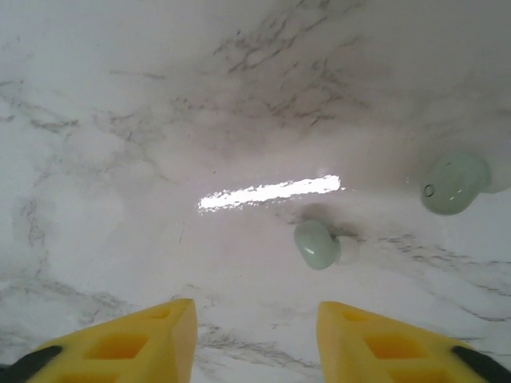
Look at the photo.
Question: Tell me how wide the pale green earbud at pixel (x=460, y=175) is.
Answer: Roughly 1.5cm

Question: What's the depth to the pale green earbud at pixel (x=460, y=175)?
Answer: Roughly 9.6cm

